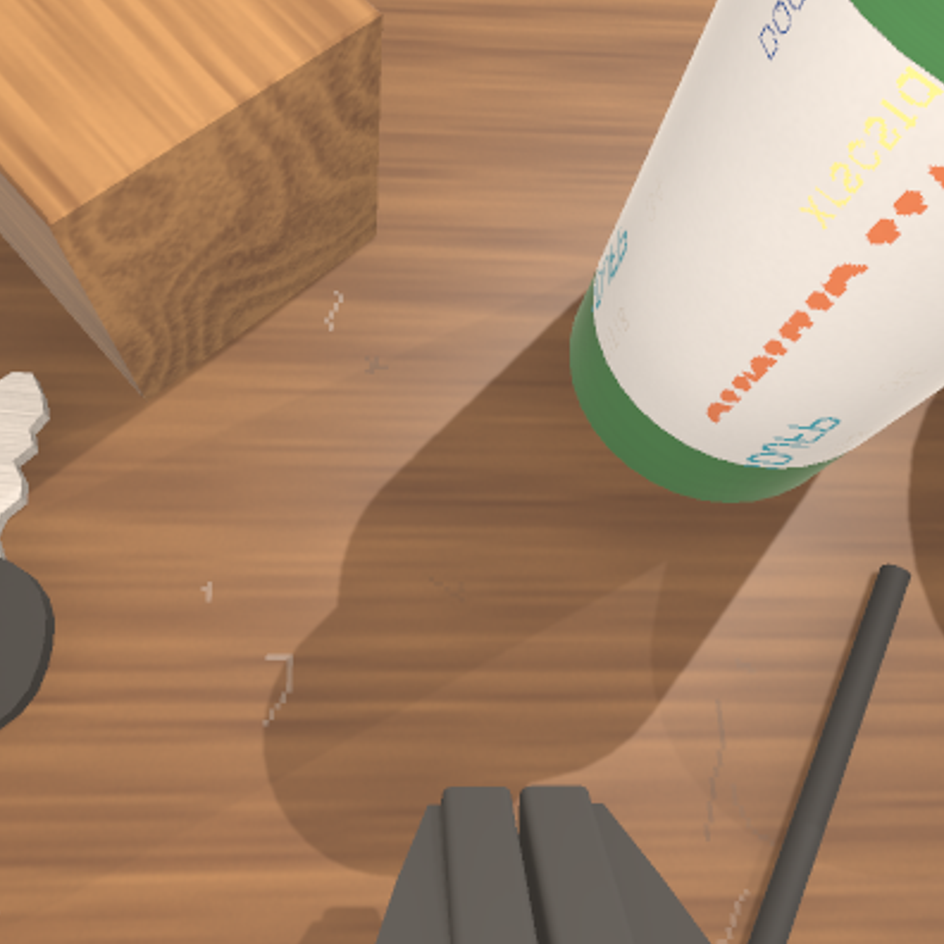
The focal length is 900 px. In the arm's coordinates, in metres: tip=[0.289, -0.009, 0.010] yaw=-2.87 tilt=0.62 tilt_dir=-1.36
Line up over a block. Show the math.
Block: at (134, 98)
Spot straight below the gripper: (478, 826)
Offset right in the image: about -0.038 m
Offset up in the image: about 0.071 m
Image right, in the arm's axes = (cos(yaw), sin(yaw)) = (cos(-2.87), sin(-2.87)) = (-0.963, -0.268)
Image up, in the arm's axes = (-sin(yaw), cos(yaw)) = (0.268, -0.963)
Move = offset right * image right + offset up * image up = -0.038 * (-0.963, -0.268) + 0.071 * (0.268, -0.963) = (0.056, -0.058) m
Goal = tip + move = (0.289, -0.009) + (0.056, -0.058) = (0.345, -0.067) m
Length of the move = sqrt(0.056^2 + (-0.058)^2) = 0.081 m
Lined up already (within 0.02 m)? 0.081 >= 0.02, so no
